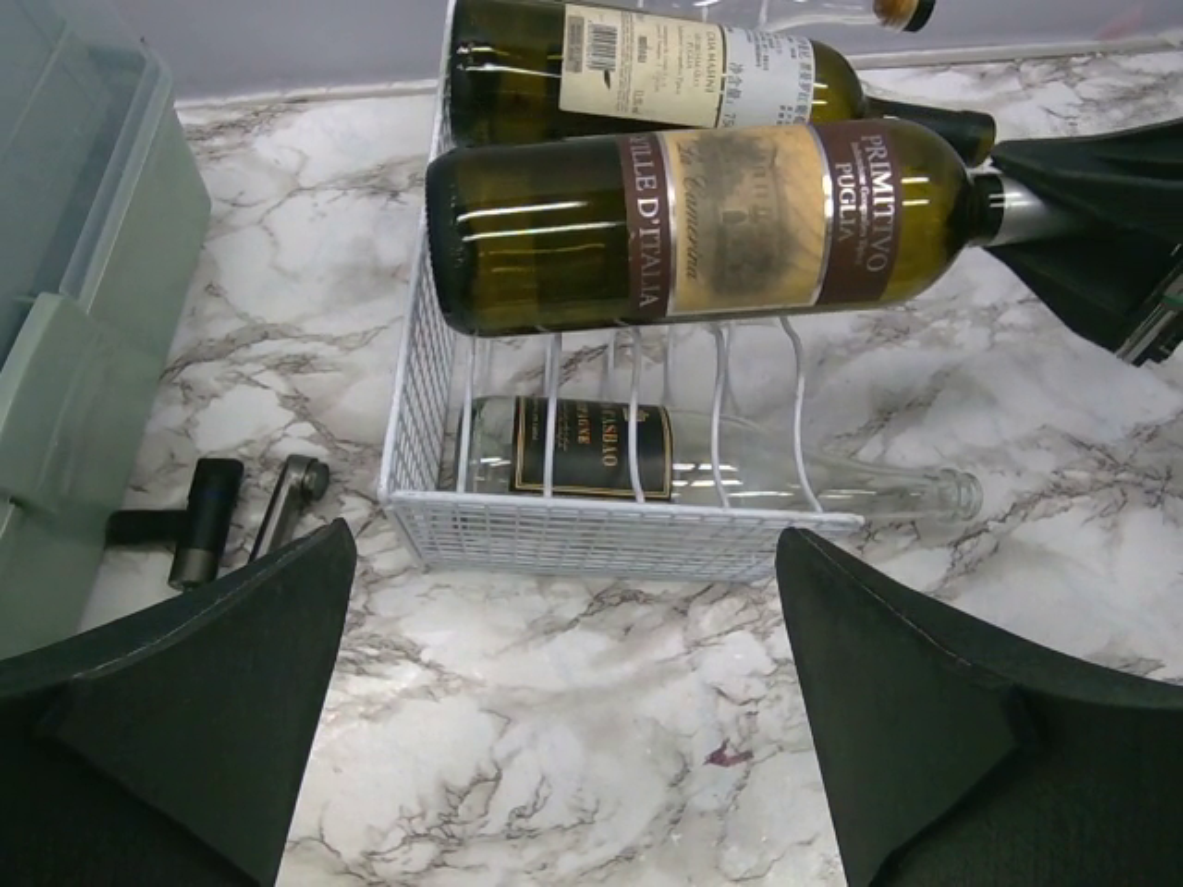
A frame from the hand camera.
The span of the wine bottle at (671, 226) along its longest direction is 23.9 centimetres.
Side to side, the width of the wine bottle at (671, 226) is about 6.8 centimetres.
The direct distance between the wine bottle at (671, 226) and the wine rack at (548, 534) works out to 14.9 centimetres.
